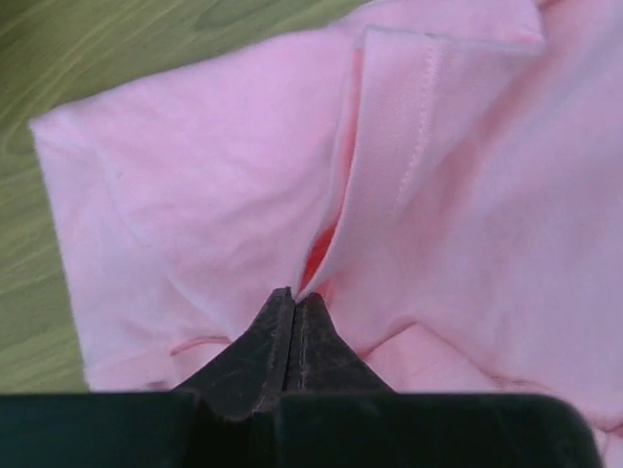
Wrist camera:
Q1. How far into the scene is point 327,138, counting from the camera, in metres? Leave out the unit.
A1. 0.196

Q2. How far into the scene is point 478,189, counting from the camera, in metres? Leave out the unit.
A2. 0.187

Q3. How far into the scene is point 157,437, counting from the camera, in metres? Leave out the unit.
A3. 0.033

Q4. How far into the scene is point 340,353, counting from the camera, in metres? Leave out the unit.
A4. 0.095

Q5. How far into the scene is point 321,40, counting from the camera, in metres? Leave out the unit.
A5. 0.193

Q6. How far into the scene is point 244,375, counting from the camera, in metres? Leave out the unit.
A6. 0.085

